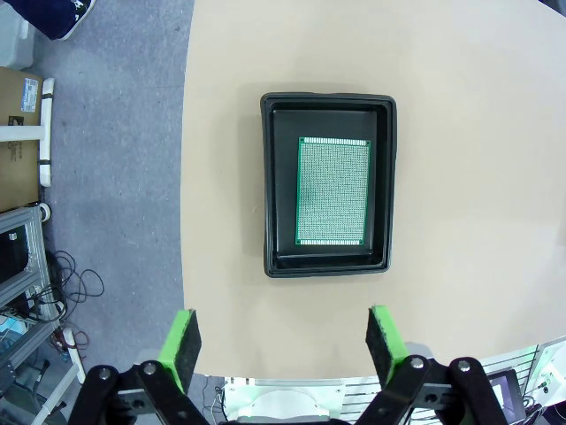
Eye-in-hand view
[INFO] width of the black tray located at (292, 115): 13.2 cm
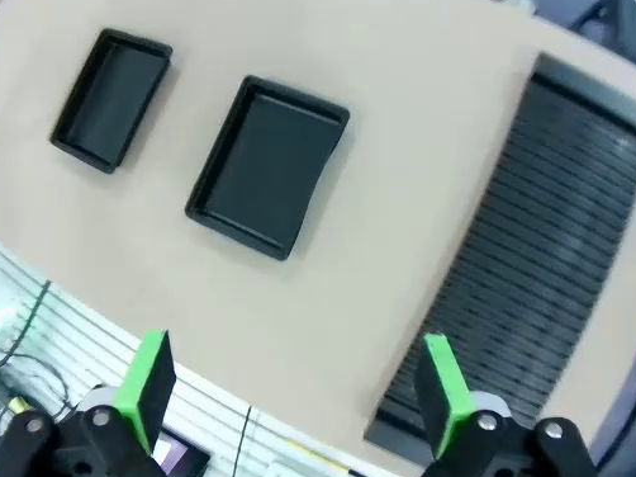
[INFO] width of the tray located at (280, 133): 12.9 cm
